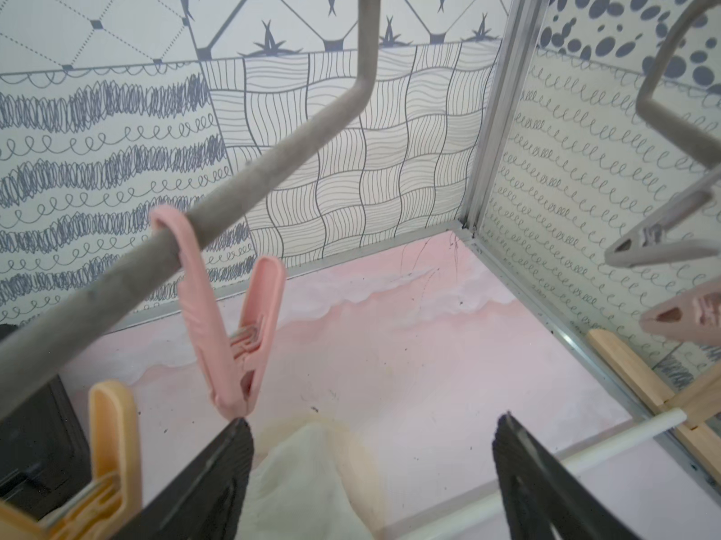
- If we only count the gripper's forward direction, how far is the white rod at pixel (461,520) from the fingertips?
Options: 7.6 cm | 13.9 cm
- 7.6 cm
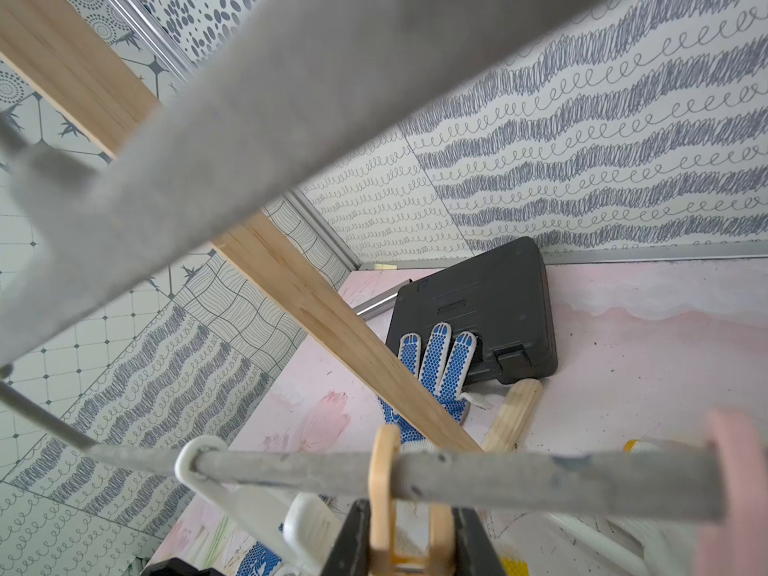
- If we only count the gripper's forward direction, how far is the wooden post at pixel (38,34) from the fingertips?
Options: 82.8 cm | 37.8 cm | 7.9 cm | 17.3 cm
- 7.9 cm
